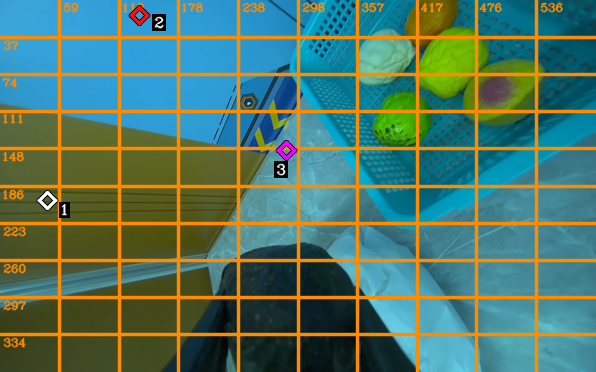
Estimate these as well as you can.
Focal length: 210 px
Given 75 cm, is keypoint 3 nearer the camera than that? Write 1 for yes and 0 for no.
1

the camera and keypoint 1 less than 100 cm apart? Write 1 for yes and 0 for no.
1

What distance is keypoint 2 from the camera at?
Approx. 33.3 cm

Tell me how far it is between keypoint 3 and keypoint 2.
Approx. 36.6 cm

